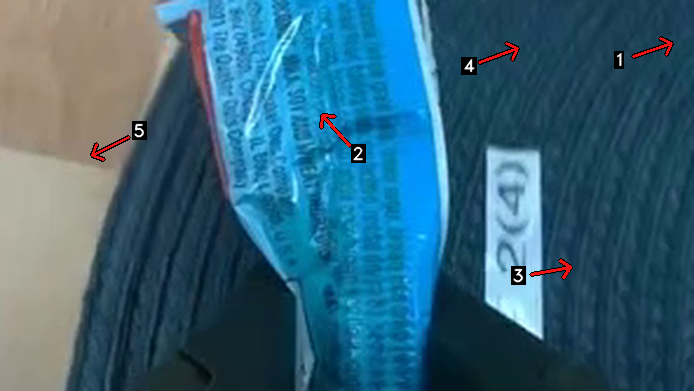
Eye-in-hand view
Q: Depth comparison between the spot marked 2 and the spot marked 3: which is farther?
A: That's the spot marked 3.
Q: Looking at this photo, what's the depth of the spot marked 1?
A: Its depth is about 14 centimetres.
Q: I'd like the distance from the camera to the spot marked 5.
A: Maybe 13 centimetres.
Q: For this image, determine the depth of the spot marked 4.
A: 14 centimetres.
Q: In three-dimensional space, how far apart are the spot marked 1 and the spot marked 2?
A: Straight line: 8 centimetres.
